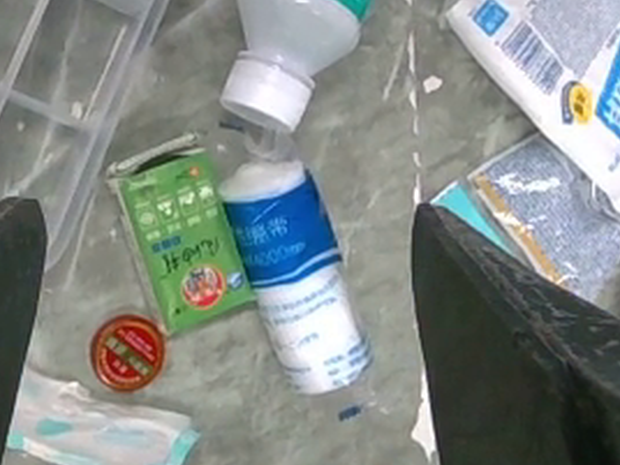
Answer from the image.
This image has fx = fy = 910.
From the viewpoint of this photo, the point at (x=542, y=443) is 9 cm away.
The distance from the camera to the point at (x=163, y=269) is 31 cm.
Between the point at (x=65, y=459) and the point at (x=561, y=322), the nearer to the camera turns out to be the point at (x=561, y=322).
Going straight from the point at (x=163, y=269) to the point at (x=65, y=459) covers 7 cm.
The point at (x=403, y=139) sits 37 cm from the camera.
